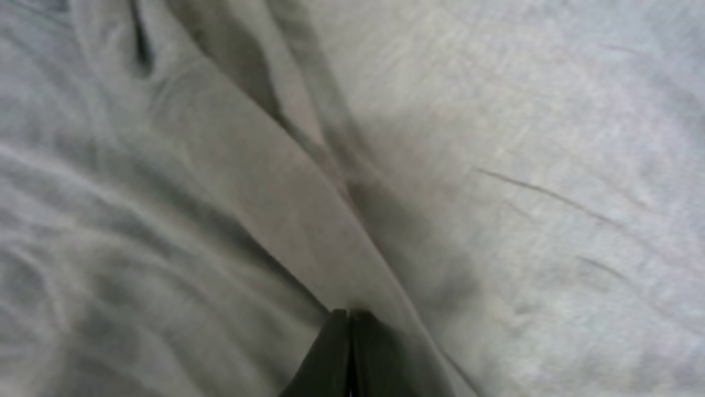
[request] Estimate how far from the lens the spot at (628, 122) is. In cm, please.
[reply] 13.1 cm
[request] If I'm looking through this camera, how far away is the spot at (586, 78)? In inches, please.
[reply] 5.4 in
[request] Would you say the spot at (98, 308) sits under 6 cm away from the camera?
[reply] no
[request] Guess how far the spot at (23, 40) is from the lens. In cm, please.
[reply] 12.6 cm
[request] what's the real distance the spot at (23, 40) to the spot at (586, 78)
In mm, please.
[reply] 208 mm
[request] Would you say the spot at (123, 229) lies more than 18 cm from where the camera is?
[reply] no
